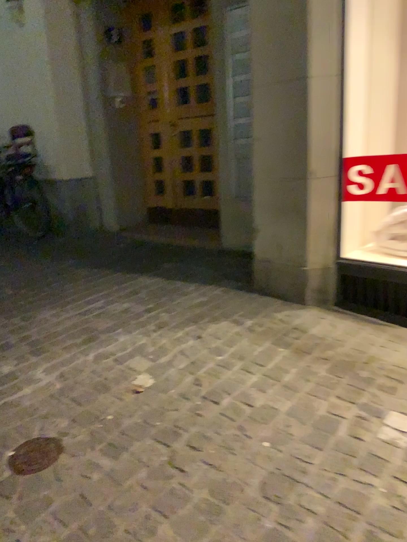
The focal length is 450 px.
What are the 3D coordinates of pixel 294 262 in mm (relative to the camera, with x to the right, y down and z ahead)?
(563, -15, 2730)

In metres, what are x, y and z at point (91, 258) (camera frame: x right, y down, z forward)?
(-0.97, -0.06, 3.87)

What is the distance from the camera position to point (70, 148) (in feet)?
14.2

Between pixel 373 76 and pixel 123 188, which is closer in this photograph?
pixel 373 76

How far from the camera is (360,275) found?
2.86 metres

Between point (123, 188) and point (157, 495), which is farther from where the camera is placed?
point (123, 188)

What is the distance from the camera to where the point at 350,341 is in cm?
232

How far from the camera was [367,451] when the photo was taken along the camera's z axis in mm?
1561

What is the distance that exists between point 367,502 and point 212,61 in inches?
128

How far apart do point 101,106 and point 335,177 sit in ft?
8.68

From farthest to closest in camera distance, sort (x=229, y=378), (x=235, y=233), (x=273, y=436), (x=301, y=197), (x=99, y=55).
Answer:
(x=99, y=55) > (x=235, y=233) > (x=301, y=197) > (x=229, y=378) > (x=273, y=436)

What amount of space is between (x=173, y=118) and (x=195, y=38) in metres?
0.72

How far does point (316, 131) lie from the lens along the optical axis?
8.22 ft

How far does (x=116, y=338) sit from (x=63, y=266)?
1493 millimetres

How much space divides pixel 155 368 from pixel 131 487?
2.33 ft

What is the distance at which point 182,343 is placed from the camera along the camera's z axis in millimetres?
2344

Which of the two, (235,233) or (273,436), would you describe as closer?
(273,436)

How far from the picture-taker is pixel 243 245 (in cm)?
360

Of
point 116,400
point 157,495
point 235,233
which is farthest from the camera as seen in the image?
point 235,233

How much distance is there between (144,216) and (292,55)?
2715 mm

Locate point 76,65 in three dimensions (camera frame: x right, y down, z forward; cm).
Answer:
(-118, -187, 418)

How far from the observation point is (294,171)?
102 inches

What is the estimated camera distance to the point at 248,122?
10.4 ft
